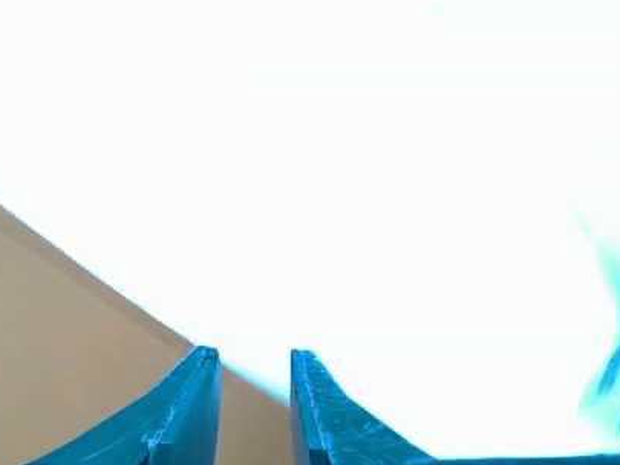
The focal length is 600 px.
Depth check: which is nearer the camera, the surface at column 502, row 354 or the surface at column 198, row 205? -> The surface at column 198, row 205
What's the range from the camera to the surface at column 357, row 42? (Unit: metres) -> 0.55 m
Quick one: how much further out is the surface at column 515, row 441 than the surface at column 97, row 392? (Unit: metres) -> 0.28 m
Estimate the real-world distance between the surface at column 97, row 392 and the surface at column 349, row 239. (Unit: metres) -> 0.25 m
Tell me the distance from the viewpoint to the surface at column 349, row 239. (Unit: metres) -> 0.51 m
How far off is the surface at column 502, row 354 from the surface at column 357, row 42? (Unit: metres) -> 0.35 m
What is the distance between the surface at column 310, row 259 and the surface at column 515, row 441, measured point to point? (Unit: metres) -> 0.34 m
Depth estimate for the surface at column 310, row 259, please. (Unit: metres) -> 0.48 m
